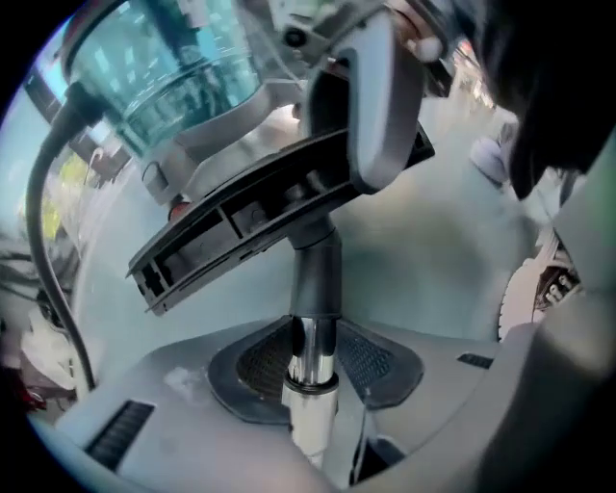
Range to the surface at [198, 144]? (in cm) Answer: 14.1
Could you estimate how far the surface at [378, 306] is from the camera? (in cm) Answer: 11.9
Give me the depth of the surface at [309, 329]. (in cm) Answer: 9.2
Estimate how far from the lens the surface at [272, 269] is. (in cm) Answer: 14.3
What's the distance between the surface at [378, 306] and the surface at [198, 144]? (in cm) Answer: 28.3
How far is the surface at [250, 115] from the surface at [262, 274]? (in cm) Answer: 22.4
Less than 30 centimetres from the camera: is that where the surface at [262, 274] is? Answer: Yes
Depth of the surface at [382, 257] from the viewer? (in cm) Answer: 13.6
